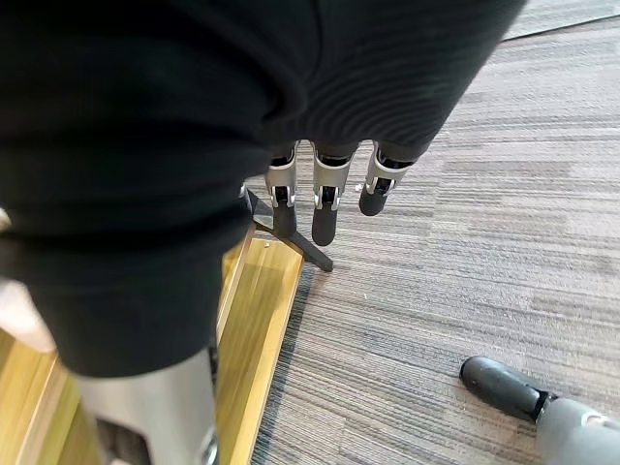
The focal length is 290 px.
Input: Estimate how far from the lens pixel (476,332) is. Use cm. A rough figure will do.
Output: around 51 cm
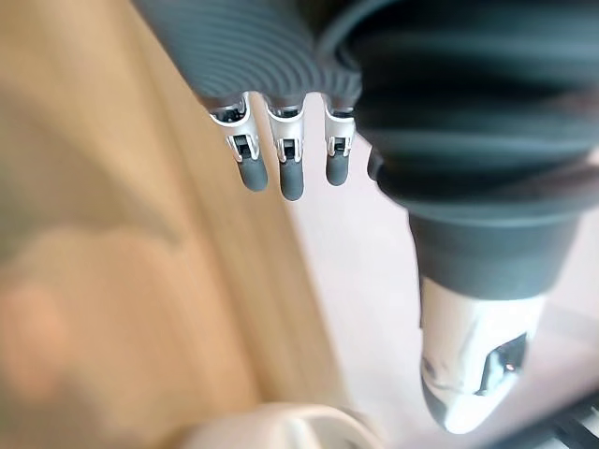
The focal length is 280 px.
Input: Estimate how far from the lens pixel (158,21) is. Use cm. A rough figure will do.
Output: around 6 cm
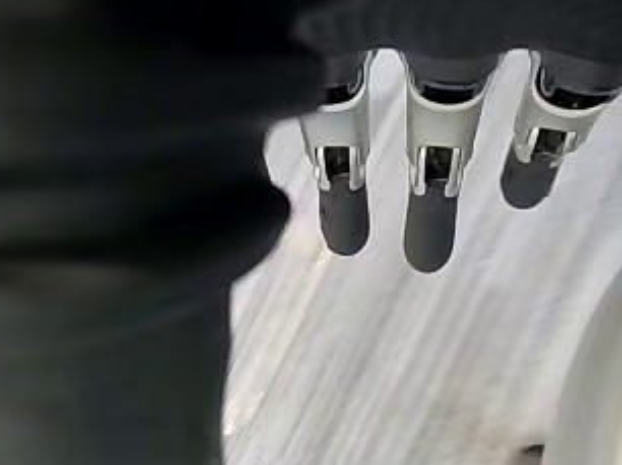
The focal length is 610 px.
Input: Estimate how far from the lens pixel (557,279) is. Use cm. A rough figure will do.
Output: around 58 cm
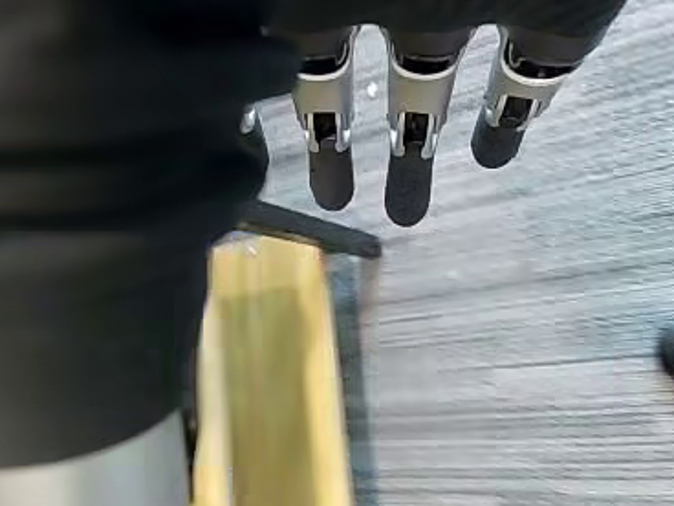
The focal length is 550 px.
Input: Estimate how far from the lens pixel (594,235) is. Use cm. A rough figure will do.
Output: around 55 cm
